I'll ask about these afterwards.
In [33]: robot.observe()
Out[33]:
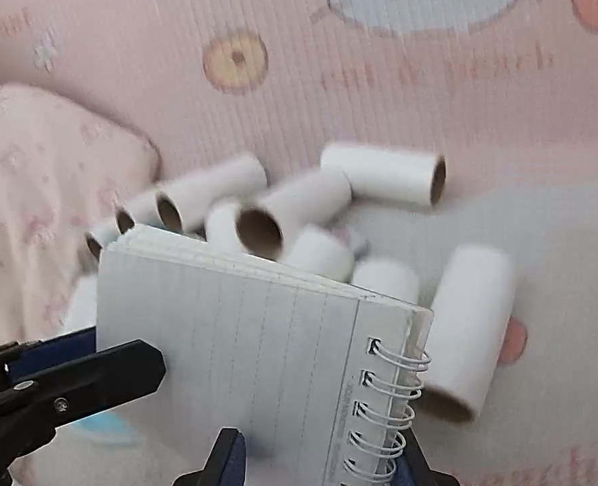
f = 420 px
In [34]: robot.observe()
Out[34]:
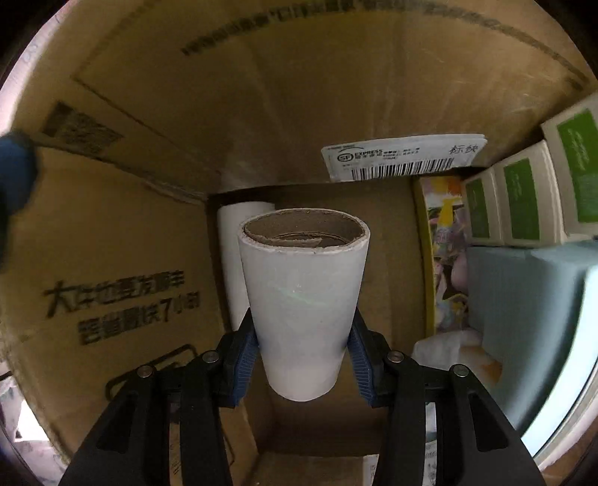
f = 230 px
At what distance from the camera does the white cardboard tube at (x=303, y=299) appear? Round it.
7 cm
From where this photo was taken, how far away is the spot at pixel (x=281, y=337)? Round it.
8 cm
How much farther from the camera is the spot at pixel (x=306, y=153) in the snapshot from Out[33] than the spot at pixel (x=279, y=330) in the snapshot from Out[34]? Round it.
34 cm
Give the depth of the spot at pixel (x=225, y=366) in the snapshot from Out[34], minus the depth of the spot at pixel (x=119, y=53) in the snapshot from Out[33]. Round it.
-34 cm
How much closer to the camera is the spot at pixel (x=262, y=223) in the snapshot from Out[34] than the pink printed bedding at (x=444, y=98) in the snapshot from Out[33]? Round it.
27 cm
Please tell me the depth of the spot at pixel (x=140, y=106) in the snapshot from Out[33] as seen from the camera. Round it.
44 cm
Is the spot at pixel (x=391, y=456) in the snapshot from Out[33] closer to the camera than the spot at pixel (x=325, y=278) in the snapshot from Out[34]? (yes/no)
No
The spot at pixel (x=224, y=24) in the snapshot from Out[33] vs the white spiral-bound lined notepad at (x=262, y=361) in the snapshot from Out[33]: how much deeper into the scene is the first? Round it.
26 cm
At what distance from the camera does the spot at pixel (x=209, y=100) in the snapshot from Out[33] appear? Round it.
42 cm
